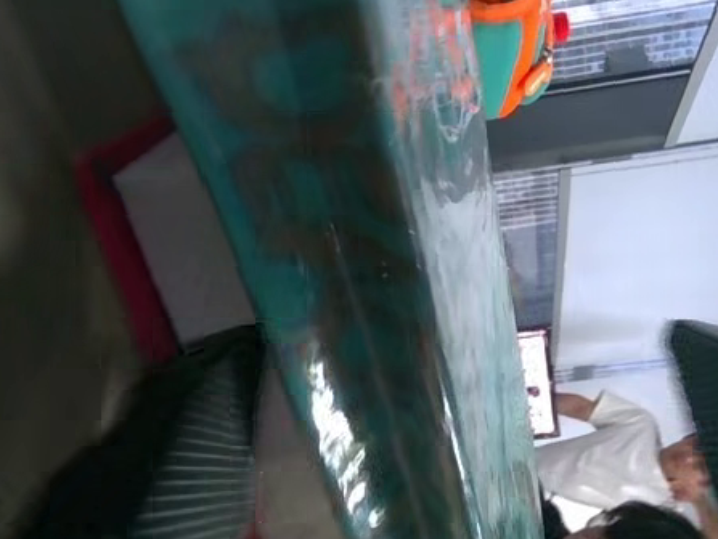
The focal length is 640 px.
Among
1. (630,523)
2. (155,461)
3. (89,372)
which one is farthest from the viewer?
(630,523)

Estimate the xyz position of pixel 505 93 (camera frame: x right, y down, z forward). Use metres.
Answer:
(0.094, -0.112, 0.400)

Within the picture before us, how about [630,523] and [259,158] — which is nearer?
[259,158]

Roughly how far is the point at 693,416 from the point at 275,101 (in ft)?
0.26

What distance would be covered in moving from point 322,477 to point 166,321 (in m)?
0.04

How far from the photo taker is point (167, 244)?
0.336ft

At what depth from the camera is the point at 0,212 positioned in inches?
3.29

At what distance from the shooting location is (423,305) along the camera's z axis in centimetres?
7.3

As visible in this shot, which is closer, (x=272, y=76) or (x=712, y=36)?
(x=272, y=76)

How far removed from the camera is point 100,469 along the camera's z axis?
0.07m

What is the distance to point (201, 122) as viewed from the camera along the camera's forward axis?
68 mm

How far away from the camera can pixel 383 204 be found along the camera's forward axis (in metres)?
0.07

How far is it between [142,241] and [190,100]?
41mm

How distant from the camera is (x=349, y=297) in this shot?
0.07m

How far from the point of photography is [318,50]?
6.5 cm

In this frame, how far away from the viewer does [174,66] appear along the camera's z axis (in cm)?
6.7

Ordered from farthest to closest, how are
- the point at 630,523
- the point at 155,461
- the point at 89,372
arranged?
the point at 630,523, the point at 89,372, the point at 155,461

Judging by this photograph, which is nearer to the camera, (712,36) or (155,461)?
(155,461)

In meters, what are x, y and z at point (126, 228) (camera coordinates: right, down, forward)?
(-0.036, -0.006, 0.102)

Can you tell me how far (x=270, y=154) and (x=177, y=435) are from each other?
32 millimetres

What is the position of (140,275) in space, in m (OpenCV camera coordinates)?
(-0.035, 0.001, 0.104)

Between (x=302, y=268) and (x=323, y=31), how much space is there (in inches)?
1.01
